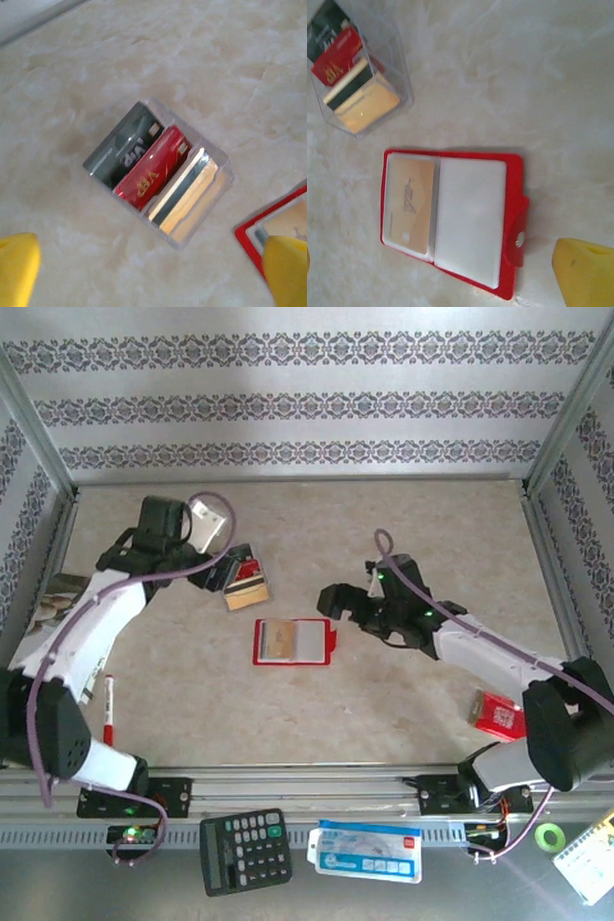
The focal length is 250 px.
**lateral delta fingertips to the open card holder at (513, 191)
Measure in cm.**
Right by 6.1 cm

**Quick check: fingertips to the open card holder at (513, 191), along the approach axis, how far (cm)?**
8.7 cm

